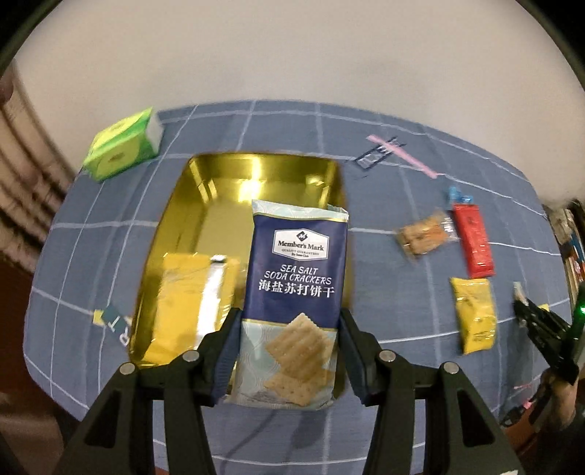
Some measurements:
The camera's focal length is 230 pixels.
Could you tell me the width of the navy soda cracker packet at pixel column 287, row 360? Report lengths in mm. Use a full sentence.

A grasp on the navy soda cracker packet at pixel column 287, row 360 requires a jaw opening of about 48 mm.

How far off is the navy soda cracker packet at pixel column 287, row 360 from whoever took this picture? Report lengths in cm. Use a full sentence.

The camera sees the navy soda cracker packet at pixel column 287, row 360 at a depth of 10.0 cm.

